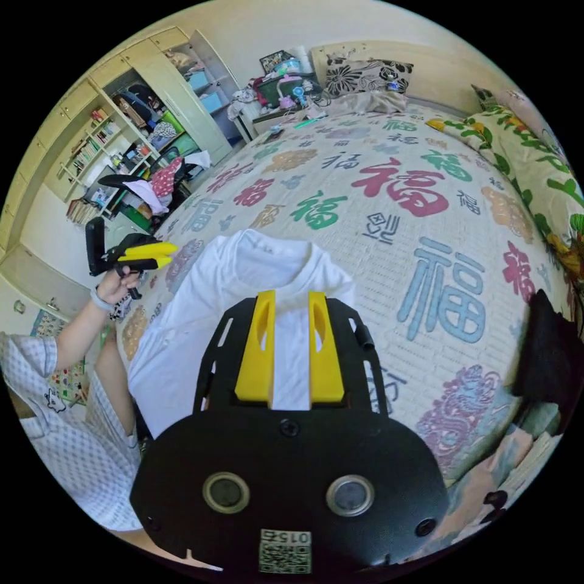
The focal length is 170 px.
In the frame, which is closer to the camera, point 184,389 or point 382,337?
point 382,337

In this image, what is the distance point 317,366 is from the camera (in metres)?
0.07

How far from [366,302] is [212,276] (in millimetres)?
318

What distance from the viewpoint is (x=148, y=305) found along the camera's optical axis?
1.448 feet

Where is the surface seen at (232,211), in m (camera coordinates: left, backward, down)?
(0.179, -0.446, -0.249)

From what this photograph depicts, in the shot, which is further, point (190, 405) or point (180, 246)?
point (180, 246)

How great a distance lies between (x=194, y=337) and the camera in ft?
1.02

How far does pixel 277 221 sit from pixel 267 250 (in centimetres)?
8.2

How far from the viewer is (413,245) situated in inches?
8.99

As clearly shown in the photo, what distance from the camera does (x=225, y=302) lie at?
31.1cm

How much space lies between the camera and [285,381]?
0.734 feet

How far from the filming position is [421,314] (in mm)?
194

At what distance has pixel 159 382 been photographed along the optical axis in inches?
11.91

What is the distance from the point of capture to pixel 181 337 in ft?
1.07

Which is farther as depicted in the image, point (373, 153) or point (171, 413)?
point (373, 153)

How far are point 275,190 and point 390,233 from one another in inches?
12.76

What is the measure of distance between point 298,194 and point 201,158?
3.521 ft

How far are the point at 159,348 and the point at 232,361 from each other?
0.43 metres

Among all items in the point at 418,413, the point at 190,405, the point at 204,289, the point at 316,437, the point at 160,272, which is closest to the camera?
the point at 316,437

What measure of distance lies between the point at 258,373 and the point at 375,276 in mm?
225

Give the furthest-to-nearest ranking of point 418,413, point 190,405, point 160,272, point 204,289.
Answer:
1. point 160,272
2. point 204,289
3. point 190,405
4. point 418,413

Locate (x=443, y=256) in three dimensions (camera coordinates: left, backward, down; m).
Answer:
(-0.238, -0.204, -0.064)

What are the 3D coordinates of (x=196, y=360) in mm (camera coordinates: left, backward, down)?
(188, -288, 124)
